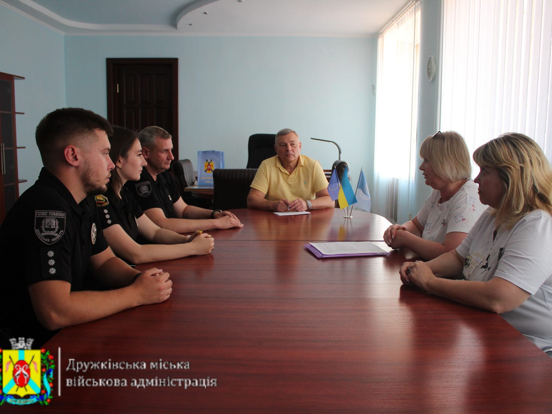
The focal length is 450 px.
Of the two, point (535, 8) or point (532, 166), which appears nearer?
point (532, 166)

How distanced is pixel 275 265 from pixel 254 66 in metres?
5.91

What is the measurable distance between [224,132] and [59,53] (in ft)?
9.07

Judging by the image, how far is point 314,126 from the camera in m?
7.08

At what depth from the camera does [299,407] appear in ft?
2.49

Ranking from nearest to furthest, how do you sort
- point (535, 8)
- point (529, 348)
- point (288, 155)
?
point (529, 348) → point (535, 8) → point (288, 155)

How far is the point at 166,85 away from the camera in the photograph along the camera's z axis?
7.16 metres

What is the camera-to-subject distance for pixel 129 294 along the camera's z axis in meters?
1.21

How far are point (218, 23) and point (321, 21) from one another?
147 cm

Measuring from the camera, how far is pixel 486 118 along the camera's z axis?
3.42 metres

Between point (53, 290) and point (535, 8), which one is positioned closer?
point (53, 290)

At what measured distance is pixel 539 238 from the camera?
1.20 m

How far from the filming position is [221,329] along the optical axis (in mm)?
1067

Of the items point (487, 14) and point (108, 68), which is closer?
point (487, 14)

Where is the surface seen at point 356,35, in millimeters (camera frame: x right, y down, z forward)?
(1241, -2655, 6862)

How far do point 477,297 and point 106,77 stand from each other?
7149 millimetres

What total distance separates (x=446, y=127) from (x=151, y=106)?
4.76m

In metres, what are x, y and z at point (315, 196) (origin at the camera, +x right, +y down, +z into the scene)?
(0.31, -0.08, 3.49)

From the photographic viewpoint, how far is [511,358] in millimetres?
929

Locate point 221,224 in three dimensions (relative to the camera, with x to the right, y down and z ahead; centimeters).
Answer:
(-29, 9, 240)

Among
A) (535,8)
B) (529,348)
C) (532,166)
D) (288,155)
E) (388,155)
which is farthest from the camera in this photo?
(388,155)

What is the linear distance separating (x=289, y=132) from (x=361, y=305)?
230 centimetres

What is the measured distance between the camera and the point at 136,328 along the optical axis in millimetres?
1084
